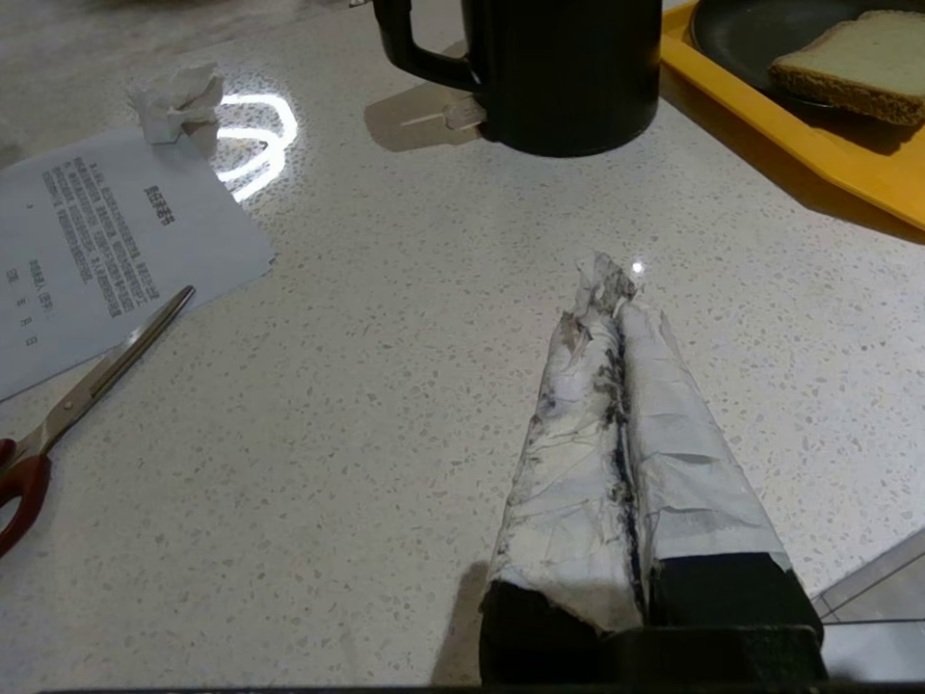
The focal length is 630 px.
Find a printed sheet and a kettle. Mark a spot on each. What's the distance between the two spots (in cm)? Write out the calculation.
Printed sheet: pixel (80, 251), depth ≈ 43.8 cm
Kettle: pixel (561, 73), depth ≈ 40.4 cm
Difference across the image ≈ 35.1 cm
Depth difference = 43.8 - 40.4 = 3.4 cm
Distance = √(difference across the image² + depth difference²) = √(35.1² + 3.4²) = 35.3 cm
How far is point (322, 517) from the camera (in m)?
0.304
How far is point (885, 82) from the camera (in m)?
0.419
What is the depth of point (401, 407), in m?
0.338
